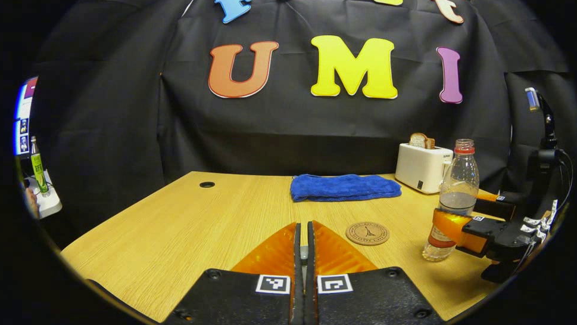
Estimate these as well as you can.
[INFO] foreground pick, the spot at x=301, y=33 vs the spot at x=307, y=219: spot at x=307, y=219
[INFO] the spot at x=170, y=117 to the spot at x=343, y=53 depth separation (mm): 109
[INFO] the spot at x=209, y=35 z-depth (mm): 617
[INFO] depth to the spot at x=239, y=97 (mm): 645
